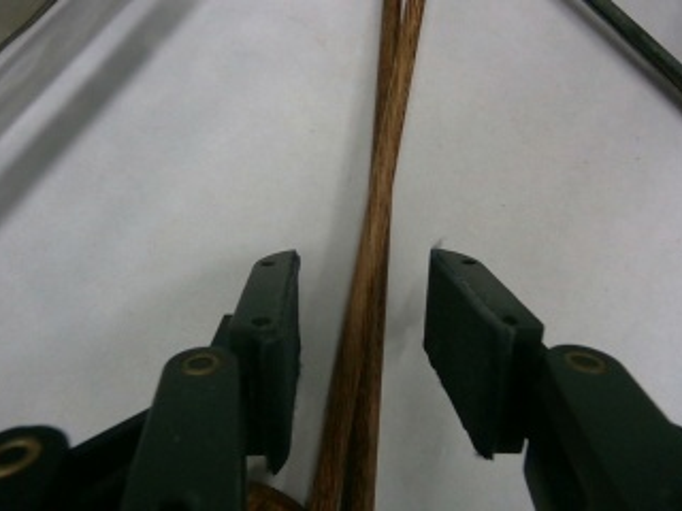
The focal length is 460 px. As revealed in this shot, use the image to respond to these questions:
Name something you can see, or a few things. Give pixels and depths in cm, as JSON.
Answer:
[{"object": "chopsticks", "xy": [365, 288], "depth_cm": 11.6}]

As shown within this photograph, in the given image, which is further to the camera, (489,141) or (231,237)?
(489,141)

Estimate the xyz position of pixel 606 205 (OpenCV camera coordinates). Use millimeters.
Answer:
(78, -15, 139)

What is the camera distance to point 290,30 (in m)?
0.12

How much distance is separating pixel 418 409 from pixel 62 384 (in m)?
0.08

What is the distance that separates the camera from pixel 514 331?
0.225 ft

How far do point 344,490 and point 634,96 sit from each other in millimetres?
146

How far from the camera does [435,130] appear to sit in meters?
0.13

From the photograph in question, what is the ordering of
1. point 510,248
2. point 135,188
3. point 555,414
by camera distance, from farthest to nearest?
point 510,248 > point 135,188 > point 555,414

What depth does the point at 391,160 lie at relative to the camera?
124 millimetres

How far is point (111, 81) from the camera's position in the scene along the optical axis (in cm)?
11.0

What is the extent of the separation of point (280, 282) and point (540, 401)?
45 mm

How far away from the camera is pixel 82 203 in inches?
4.09

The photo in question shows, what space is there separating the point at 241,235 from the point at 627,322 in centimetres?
11.0

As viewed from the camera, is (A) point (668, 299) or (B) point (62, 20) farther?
(A) point (668, 299)

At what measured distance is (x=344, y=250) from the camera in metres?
0.12

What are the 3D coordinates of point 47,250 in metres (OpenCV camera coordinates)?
(-0.065, -0.001, 0.101)

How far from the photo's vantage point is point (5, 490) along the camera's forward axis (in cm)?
4.6
